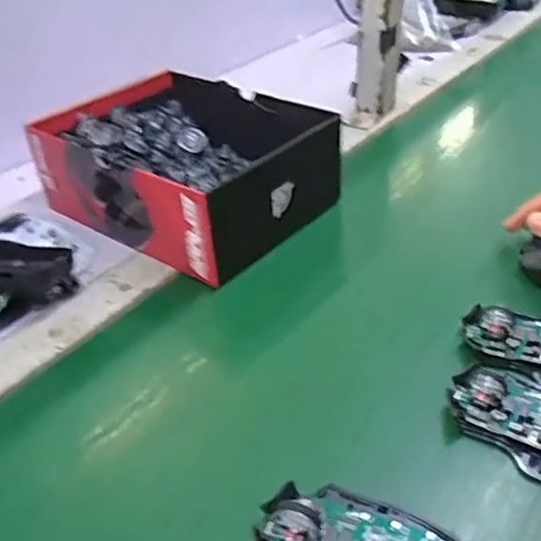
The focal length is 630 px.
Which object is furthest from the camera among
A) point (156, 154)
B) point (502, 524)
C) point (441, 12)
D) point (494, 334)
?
point (441, 12)

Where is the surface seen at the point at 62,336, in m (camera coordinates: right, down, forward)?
(-0.161, 0.052, 0.493)

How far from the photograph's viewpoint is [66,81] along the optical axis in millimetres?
905

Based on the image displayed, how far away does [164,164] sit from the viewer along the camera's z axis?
0.672 meters

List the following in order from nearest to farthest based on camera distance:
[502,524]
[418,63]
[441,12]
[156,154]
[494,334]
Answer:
[502,524], [494,334], [156,154], [418,63], [441,12]

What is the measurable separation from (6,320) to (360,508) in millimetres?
314

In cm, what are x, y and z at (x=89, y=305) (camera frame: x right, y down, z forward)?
(-14.8, 2.9, 52.1)

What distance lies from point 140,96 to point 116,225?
16.0 centimetres

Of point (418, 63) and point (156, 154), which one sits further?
point (418, 63)

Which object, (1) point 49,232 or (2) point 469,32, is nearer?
(1) point 49,232

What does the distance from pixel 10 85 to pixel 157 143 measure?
12.88 inches

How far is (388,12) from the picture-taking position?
726mm

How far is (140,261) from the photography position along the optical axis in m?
0.576

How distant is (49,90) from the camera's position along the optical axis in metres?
0.907

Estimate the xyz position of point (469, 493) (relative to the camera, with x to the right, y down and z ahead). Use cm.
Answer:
(11.9, 13.3, 36.6)

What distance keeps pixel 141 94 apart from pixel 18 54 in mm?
269

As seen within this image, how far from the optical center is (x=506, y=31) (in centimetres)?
106.8

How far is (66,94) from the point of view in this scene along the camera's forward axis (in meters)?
0.919

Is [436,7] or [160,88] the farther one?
[436,7]

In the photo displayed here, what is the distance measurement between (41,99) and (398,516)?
784 millimetres

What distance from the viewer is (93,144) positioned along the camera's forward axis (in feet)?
2.082

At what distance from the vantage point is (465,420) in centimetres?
40.0
